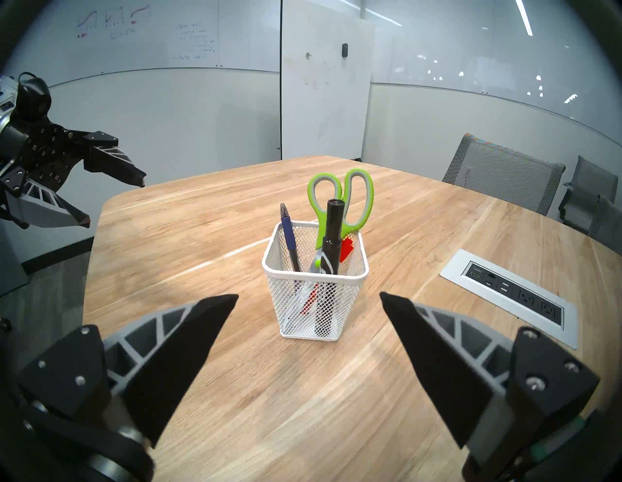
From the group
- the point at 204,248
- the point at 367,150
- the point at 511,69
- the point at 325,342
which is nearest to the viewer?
the point at 325,342

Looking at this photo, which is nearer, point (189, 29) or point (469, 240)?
point (469, 240)

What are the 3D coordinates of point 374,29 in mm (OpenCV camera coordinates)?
(719, -2192, 2203)

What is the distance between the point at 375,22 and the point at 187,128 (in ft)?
7.723

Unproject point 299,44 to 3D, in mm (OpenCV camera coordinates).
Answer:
(-66, -1596, 1804)

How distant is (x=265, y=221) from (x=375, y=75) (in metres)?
2.847

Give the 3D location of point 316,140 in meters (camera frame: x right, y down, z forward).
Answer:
(0.093, -0.964, 2.370)

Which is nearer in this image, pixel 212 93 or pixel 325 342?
pixel 325 342

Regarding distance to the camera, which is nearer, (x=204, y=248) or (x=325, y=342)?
(x=325, y=342)

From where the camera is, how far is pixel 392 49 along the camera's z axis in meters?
2.277

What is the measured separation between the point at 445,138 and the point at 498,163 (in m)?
1.681

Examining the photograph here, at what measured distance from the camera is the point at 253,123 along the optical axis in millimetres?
2073

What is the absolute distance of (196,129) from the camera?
5.846 ft

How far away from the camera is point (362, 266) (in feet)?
0.724

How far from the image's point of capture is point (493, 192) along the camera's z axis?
0.886 meters

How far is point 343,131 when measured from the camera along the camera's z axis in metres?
2.557

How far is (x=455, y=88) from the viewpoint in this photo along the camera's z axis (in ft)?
6.584

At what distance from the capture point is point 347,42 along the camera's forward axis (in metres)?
2.082

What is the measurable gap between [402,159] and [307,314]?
283.1cm

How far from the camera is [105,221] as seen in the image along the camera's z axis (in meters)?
0.490

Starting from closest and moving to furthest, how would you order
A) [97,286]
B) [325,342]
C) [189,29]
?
1. [325,342]
2. [97,286]
3. [189,29]

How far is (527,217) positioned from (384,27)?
2.736 meters

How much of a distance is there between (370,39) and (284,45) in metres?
1.120
